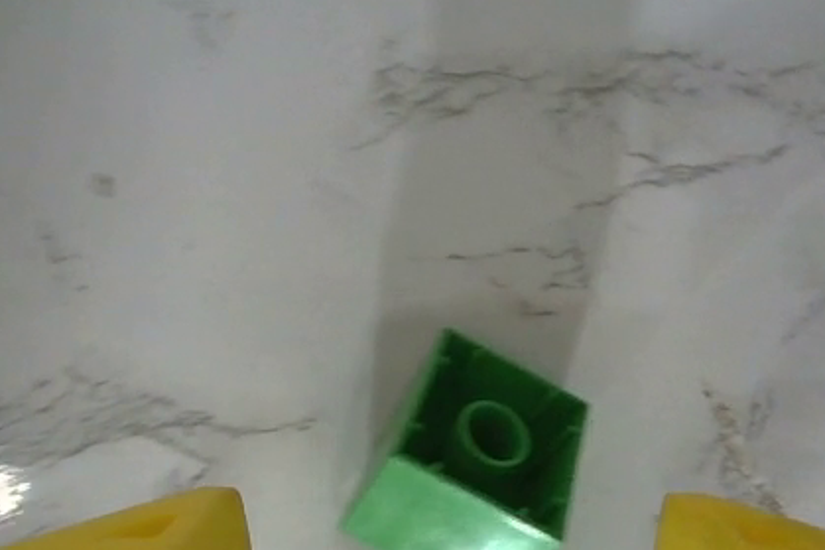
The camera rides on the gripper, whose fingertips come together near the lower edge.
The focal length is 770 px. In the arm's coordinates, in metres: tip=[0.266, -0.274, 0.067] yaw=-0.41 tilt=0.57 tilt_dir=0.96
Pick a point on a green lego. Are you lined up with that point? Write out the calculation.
Green lego: at (463, 501)
Where the gripper would land: (433, 484)
Gap right in the picture ≈ 0.005 m
Gap up in the picture ≈ -0.002 m
Picture right, in the arm's axes = (cos(yaw), sin(yaw)) = (cos(-0.41), sin(-0.41)) = (0.917, -0.399)
Picture up, in the arm's axes = (-sin(yaw), cos(yaw)) = (0.399, 0.917)
Move = gap right × picture right + gap up × picture up = 0.005 × (0.917, -0.399) + (-0.002) × (0.399, 0.917) = (0.004, -0.004) m
New position = tip + move = (0.266, -0.274) + (0.004, -0.004) = (0.270, -0.278) m
Distance to move = √(0.004² + (-0.004)²) = 0.006 m
Lined up (within 0.02 m)? 0.006 < 0.02, so yes
